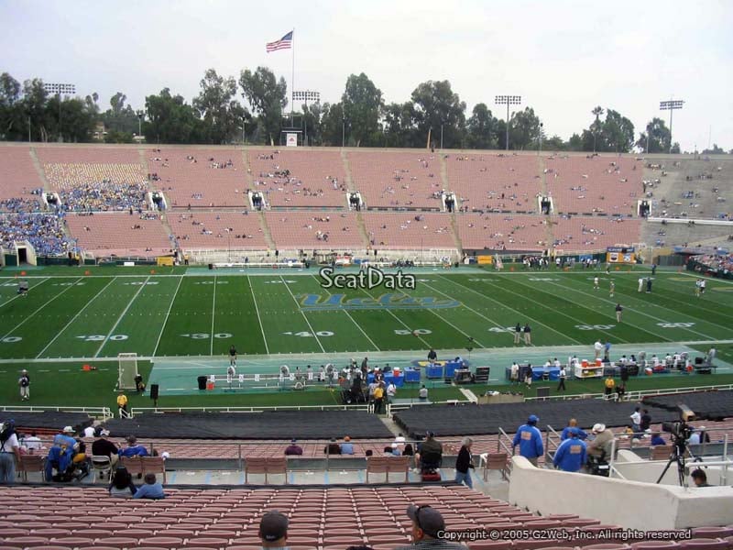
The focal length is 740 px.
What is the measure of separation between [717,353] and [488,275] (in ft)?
73.0

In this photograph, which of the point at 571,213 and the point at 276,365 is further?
the point at 571,213

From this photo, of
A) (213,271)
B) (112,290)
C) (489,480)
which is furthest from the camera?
(213,271)

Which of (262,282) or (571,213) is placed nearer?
(262,282)

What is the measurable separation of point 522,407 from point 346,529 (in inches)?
624

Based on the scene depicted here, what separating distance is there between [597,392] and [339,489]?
17.4m

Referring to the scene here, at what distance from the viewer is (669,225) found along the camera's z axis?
68062 millimetres

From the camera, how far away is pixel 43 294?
138ft

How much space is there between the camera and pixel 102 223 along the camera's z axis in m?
61.4

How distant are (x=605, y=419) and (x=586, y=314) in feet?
67.1

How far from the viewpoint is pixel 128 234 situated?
60281 millimetres

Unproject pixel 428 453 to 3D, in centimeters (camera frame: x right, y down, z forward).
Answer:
(98, 283, 1171)

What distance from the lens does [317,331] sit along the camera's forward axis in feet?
112

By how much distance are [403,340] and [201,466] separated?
20.1 metres

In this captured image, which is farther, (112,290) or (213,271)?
(213,271)

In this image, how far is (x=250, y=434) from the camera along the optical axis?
57.5 feet

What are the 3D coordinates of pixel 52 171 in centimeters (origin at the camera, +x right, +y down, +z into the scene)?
(-2880, -946, 6769)

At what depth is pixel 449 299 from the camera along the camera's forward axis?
42.7 m

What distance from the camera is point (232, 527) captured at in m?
7.25

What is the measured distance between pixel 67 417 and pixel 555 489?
48.2ft

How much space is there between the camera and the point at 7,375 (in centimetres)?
2688

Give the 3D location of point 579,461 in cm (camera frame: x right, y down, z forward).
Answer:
(285, 249, 985)

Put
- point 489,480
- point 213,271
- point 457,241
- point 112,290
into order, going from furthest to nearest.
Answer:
point 457,241, point 213,271, point 112,290, point 489,480
